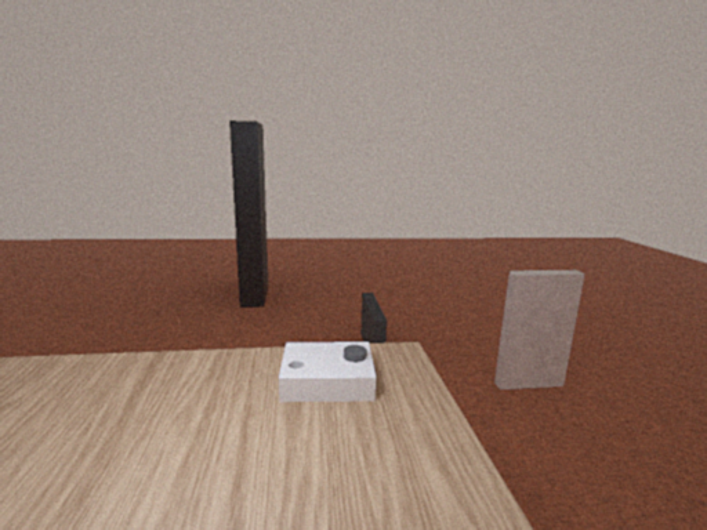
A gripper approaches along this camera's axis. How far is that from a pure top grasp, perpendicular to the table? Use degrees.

74°

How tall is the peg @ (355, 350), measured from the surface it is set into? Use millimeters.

15 millimeters

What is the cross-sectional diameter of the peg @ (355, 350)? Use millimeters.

51 millimeters

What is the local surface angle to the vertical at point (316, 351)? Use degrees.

90°

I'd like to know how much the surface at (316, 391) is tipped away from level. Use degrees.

90°

